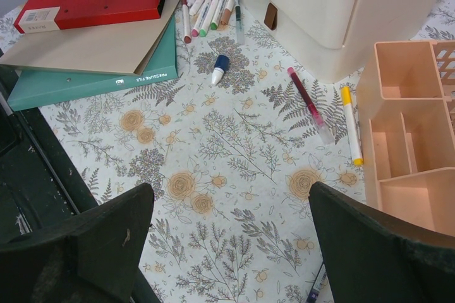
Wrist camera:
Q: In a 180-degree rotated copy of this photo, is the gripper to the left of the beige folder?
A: yes
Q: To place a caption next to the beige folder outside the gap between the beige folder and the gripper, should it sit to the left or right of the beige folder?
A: left
